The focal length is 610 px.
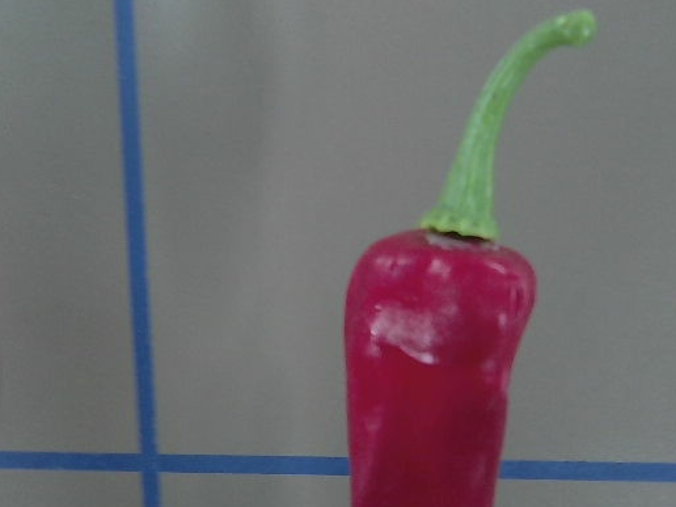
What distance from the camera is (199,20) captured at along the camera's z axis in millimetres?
329

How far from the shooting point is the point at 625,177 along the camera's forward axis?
0.991ft

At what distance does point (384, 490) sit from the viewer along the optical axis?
127mm

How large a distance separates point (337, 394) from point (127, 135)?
0.182 m

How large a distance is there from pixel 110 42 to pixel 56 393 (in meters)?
0.198

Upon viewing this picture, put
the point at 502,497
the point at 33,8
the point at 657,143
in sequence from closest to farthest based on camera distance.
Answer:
the point at 657,143, the point at 502,497, the point at 33,8

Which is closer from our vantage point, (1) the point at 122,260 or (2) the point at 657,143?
(2) the point at 657,143

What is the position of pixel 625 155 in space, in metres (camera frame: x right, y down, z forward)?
(0.145, -0.050, 0.301)

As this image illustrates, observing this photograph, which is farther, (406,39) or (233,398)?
(233,398)

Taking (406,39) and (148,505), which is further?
(148,505)

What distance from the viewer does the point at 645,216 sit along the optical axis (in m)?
0.302

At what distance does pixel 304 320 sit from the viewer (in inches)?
13.05

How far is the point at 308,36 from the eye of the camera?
32.1 cm

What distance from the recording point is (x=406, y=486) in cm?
12.6

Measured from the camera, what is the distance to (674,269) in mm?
301

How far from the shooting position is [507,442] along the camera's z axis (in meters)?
0.319

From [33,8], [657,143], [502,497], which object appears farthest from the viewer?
[33,8]

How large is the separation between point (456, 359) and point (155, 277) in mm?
251

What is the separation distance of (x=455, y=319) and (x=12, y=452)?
0.334 metres

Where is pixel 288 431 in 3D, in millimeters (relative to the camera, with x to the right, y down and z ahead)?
(-27, 99, 337)

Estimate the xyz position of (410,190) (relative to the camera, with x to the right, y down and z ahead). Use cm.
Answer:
(3.8, -3.3, 31.9)

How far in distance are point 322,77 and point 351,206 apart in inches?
2.69

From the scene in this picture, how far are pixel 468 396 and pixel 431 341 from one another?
0.018 m
